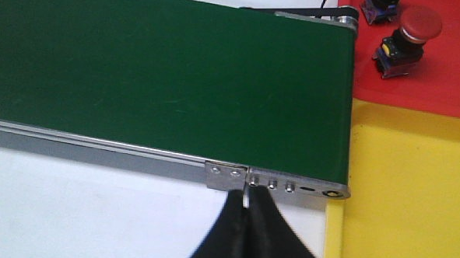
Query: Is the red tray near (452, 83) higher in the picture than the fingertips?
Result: Yes.
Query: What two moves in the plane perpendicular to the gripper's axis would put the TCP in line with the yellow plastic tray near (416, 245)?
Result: It's 14.6 cm to the right and 15.7 cm down in the gripper's frame.
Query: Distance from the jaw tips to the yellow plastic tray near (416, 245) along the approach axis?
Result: Approx. 18.1 cm.
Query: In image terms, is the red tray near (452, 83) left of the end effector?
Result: No
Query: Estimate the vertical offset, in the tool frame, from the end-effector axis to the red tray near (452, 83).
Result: The gripper's vertical error to the red tray near (452, 83), expressed in its own frame, is 4.5 cm down.
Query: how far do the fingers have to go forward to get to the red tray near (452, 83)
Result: I'd say 30.6 cm.
